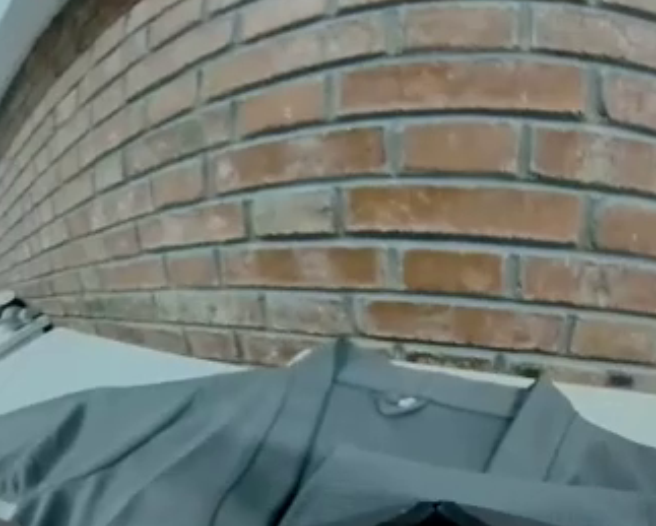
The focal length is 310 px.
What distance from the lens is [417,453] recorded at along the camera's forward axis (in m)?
0.17

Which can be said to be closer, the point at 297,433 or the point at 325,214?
the point at 297,433

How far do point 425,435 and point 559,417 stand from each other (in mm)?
97

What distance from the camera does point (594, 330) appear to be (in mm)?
225

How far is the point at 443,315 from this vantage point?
304 mm

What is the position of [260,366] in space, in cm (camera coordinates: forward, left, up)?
(45.2, 10.4, -14.6)

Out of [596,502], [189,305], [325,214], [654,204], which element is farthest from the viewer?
[189,305]

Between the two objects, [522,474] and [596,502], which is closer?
[596,502]

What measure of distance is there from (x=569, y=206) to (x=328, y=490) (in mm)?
295

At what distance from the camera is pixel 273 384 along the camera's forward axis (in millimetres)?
273

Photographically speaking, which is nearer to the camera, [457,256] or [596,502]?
[596,502]

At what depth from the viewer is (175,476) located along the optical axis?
172 millimetres

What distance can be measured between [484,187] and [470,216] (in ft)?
0.10

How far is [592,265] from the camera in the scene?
0.22m

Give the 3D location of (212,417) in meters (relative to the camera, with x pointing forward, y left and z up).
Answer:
(0.247, 0.106, -0.123)

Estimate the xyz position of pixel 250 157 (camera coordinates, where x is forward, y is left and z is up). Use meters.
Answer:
(0.380, 0.091, 0.122)

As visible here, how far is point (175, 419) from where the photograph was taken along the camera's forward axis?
259mm

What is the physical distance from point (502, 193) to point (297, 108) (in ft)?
0.74

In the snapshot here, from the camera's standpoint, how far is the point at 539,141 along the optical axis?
232mm

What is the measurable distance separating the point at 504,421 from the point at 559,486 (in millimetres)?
74

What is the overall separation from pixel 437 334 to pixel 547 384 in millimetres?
145

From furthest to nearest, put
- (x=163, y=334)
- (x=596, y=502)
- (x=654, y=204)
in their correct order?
(x=163, y=334)
(x=654, y=204)
(x=596, y=502)

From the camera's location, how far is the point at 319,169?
0.34m
